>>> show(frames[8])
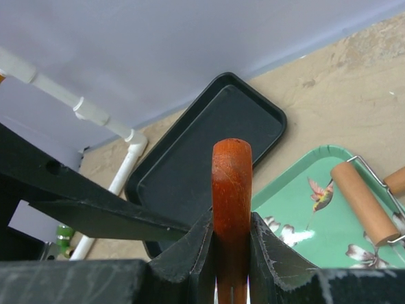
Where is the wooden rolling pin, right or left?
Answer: right
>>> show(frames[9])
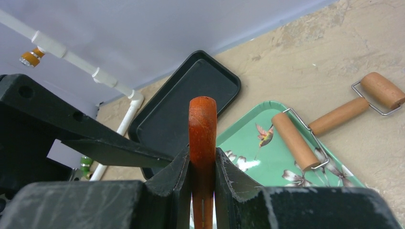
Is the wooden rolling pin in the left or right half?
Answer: right
